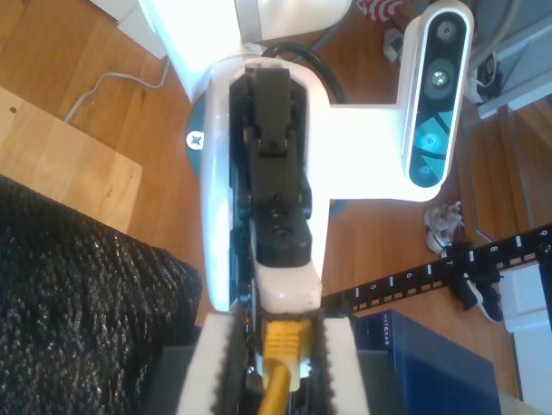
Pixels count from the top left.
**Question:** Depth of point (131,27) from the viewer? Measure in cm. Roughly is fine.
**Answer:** The camera is 187 centimeters from point (131,27).

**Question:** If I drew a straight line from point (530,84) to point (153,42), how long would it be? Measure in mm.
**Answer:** About 2380 millimeters apart.

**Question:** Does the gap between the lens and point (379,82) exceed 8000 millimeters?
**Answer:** No

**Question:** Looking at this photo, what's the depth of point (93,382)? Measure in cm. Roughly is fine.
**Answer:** It's 54 centimeters away.

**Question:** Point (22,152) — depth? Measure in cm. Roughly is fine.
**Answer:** 66 centimeters from the camera.

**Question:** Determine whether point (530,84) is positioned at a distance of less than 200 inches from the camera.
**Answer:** Yes

